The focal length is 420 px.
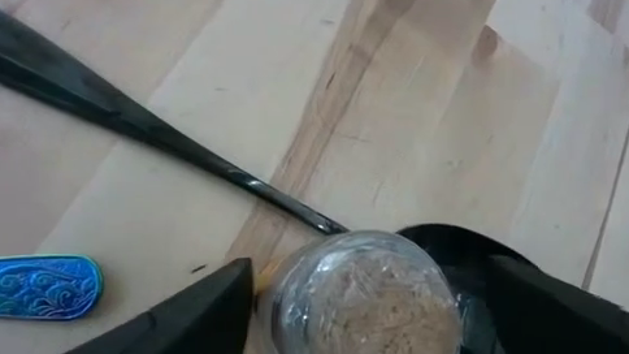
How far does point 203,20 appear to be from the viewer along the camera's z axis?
142 millimetres

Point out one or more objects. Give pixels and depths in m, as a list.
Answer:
- black spoon (148, 126): 0.128 m
- blue-handled spoon (4, 285): 0.107 m

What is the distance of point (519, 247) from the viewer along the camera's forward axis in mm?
156

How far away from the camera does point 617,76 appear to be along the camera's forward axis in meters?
0.194

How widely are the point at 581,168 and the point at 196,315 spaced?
0.171 metres

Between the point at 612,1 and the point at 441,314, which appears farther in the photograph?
the point at 612,1

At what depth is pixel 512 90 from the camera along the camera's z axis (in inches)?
6.81

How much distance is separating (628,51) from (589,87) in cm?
3.7

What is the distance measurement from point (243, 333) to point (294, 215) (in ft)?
0.152

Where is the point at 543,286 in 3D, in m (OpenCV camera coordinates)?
(0.046, 0.022, 0.082)

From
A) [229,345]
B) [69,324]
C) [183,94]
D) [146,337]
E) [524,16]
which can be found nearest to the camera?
[146,337]

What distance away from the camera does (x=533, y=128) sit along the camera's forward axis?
171mm

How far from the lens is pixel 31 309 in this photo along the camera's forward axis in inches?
4.24

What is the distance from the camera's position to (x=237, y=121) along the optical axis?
0.450 feet

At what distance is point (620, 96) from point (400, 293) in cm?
17.9

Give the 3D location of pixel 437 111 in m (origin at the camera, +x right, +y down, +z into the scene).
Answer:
(0.047, -0.025, 0.160)

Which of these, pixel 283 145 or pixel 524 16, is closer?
pixel 283 145

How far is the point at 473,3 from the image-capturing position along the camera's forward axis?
17.8cm
